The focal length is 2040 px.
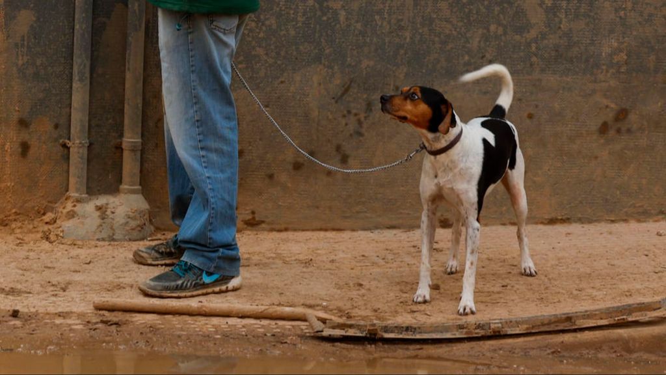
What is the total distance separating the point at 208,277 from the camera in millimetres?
9281

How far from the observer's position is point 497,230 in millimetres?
12187

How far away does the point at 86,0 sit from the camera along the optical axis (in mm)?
11195

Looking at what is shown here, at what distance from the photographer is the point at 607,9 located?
39.8ft

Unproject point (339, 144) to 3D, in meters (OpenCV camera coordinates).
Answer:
(0.04, -0.25, 11.94)

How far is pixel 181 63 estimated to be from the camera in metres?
9.09

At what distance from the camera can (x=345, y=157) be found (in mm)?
11969

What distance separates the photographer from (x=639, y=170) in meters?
12.4

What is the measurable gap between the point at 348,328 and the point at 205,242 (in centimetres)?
149

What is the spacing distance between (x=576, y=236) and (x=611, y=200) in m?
0.59

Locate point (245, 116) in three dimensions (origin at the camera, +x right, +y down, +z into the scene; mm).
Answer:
(-504, -407, 11758)

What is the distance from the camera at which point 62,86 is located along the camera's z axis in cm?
1139

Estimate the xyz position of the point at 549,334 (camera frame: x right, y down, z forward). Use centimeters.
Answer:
(87, 59, 823)

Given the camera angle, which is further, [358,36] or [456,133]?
[358,36]

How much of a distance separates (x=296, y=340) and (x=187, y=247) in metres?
1.52

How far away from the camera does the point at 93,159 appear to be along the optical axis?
11.6 m

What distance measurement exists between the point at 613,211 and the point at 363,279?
112 inches

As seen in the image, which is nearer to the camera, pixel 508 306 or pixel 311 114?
pixel 508 306

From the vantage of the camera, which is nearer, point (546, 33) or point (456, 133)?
point (456, 133)

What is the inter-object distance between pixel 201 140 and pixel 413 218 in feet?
10.7

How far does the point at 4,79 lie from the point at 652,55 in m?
3.87
